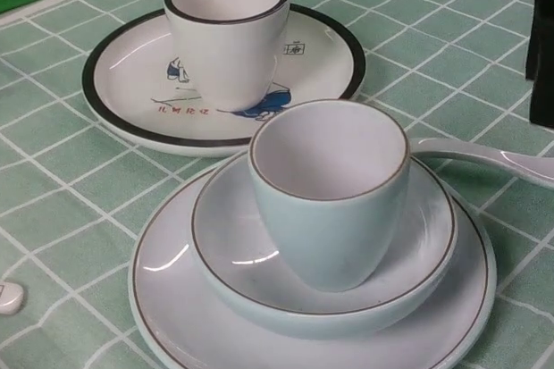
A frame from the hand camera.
Trimming a strip off just one side edge, which side, left or right, would you crop to cut out the white black-rimmed cup at (229, 2) but keep the small handleless pale blue cup at (328, 151)?

left

If a cloth were dragged sideways across the view toward the right, which would be the final one it met, the white black-rimmed cup at (229, 2) or the small handleless pale blue cup at (328, 151)?

the small handleless pale blue cup

